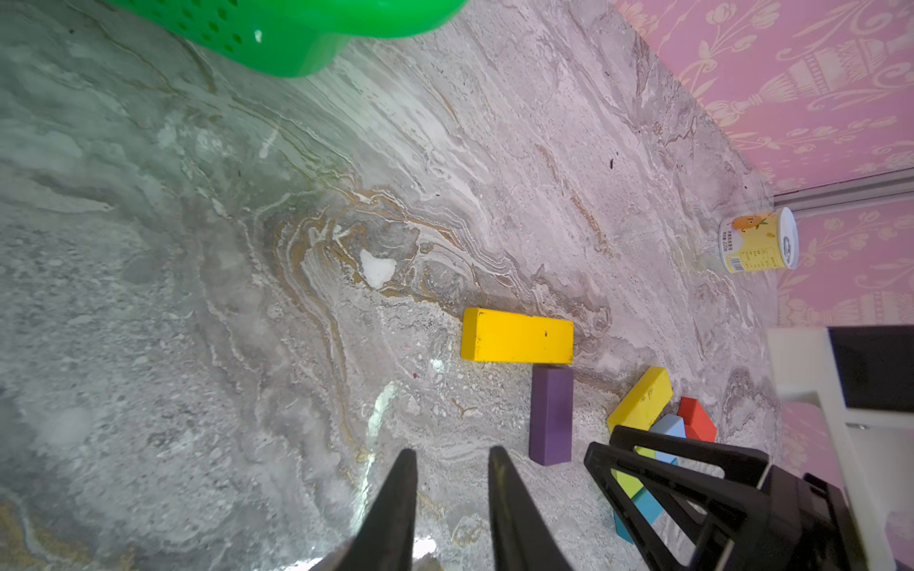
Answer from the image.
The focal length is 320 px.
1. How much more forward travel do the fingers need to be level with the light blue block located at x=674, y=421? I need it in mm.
159
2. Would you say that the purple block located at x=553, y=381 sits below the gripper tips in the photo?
no
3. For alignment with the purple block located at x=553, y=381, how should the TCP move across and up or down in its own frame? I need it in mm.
right by 71 / down by 72
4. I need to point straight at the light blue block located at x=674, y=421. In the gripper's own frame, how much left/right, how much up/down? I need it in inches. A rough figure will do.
right by 9 / down by 7
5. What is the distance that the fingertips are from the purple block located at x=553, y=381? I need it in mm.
148
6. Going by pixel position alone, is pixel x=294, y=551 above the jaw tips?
no
